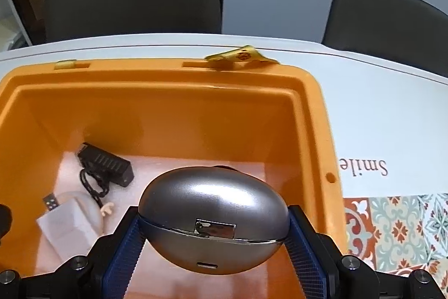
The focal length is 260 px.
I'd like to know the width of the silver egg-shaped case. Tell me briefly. Width-wise, the silver egg-shaped case comes in at 6.3 centimetres.
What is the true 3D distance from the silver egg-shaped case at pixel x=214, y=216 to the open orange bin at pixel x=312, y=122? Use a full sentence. The open orange bin lies at a distance from the silver egg-shaped case of about 10.9 centimetres.
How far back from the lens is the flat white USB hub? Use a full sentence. The estimated depth of the flat white USB hub from the camera is 20.8 centimetres.
